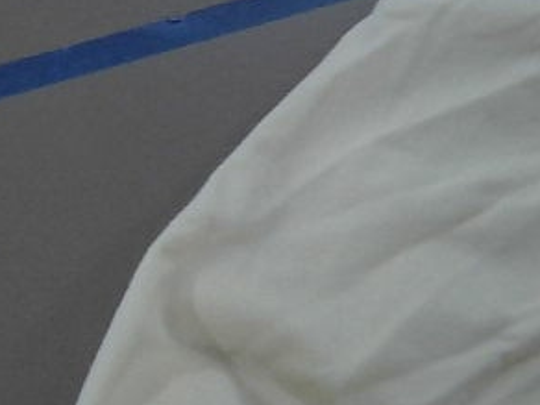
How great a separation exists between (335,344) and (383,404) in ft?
0.056

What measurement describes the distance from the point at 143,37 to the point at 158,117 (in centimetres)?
2.4

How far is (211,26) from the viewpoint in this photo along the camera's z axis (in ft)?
0.766

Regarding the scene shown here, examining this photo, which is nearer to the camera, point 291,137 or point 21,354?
point 21,354

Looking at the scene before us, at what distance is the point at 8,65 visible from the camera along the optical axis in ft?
0.734

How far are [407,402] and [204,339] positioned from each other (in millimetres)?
48

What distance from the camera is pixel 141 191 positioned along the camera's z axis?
0.214 m

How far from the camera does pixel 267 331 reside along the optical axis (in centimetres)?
20.0

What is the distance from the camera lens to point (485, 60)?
233 mm

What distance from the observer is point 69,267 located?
20.5 cm

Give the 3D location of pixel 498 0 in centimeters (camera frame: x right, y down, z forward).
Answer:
(6.4, -5.6, 24.1)

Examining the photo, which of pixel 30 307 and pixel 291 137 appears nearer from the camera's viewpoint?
pixel 30 307

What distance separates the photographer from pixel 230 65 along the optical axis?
0.753 feet

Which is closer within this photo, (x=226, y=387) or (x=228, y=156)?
(x=226, y=387)

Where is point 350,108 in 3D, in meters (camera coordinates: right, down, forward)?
(0.021, -0.025, 0.225)

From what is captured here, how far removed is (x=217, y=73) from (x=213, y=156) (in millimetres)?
24

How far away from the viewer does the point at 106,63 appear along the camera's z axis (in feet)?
0.743

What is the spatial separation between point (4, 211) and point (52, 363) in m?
0.040

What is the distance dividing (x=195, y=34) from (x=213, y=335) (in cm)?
8.4

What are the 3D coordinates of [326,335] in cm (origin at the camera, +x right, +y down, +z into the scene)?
(1.3, 3.1, 20.1)

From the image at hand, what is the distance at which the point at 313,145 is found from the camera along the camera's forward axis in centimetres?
22.0
